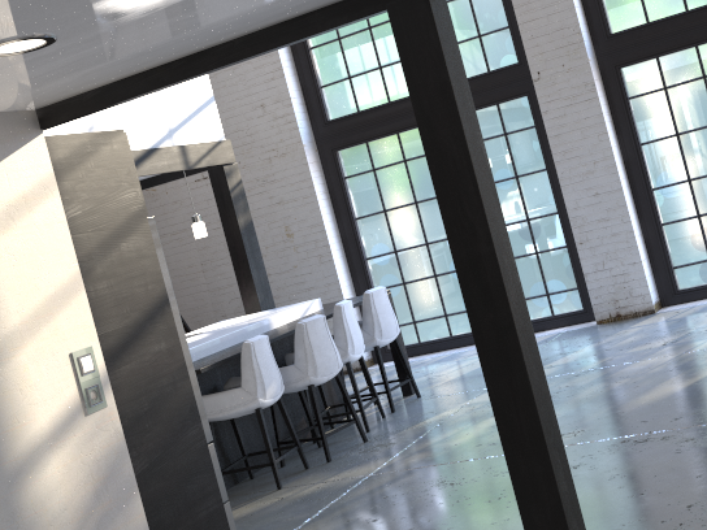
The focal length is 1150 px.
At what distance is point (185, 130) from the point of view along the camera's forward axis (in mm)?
9086

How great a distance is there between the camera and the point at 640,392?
716 centimetres

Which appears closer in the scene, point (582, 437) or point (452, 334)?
point (582, 437)

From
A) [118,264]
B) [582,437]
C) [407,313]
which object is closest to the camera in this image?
[118,264]

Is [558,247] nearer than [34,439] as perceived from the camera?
No

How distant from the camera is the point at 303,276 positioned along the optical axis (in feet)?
38.5

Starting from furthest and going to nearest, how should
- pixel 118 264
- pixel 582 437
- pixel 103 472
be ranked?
pixel 582 437, pixel 118 264, pixel 103 472

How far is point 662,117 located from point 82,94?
6740 millimetres

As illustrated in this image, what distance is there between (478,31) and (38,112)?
670 cm

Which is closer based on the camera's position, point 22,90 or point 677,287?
point 22,90

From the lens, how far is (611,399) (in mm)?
7206

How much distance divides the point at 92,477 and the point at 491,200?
1971mm

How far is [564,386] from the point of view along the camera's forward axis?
26.3 feet

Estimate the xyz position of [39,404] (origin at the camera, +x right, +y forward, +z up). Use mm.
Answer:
(-1185, 4468, -526)

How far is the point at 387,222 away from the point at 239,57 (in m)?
7.31

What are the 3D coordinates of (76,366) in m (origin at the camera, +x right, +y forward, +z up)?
(-1.10, 4.66, -0.40)

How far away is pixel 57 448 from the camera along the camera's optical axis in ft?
14.8

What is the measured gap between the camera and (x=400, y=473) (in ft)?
22.3

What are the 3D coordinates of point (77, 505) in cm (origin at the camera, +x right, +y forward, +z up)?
(-105, 453, -92)

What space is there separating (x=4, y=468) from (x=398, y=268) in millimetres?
7553

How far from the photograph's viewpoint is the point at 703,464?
532cm

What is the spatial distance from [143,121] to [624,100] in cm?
431

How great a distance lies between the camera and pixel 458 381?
371 inches
